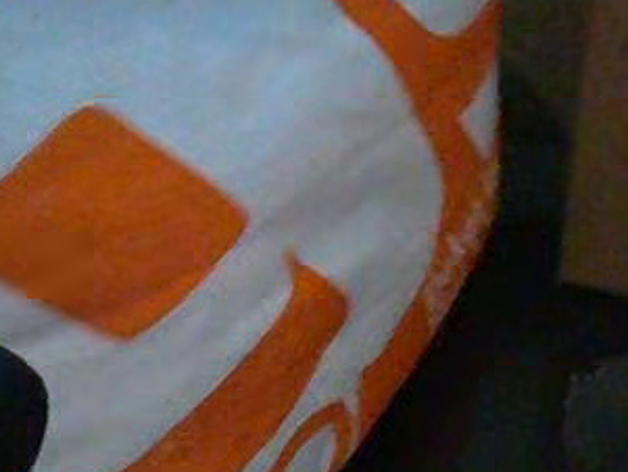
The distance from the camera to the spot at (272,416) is 27.4 centimetres.
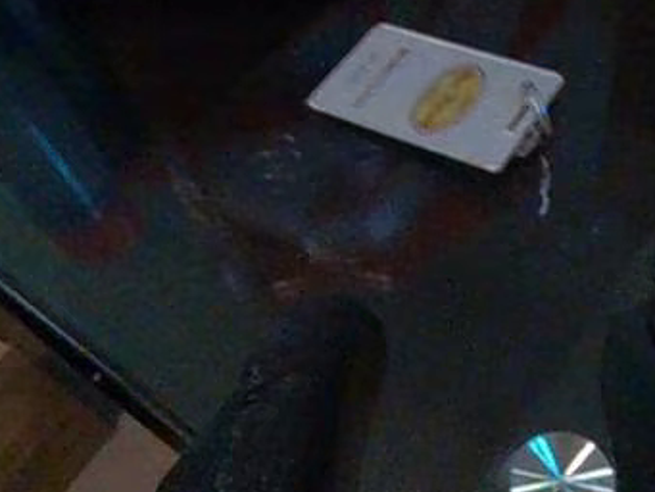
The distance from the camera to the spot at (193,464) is 7.0 centimetres.
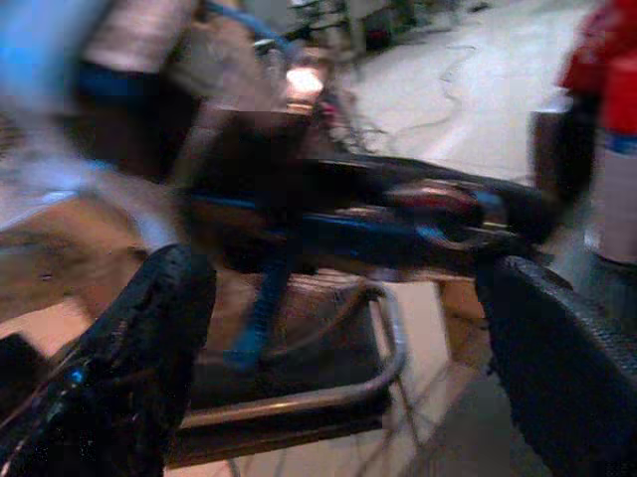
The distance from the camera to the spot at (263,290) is 12.3 centimetres.
